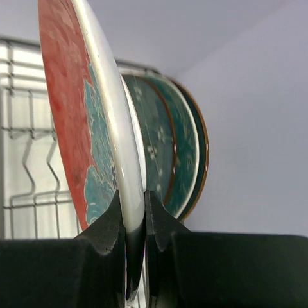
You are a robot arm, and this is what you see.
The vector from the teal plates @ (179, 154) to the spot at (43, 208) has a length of 22.9 centimeters.
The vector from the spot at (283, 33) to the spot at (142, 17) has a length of 21.2 centimeters.
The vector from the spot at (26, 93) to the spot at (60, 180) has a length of 14.7 centimeters.
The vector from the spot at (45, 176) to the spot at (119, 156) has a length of 32.2 centimeters.
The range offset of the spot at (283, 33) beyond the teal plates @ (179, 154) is 11.1 centimeters.
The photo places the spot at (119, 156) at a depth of 9.7 centimeters.
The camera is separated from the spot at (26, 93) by 38.4 centimeters.
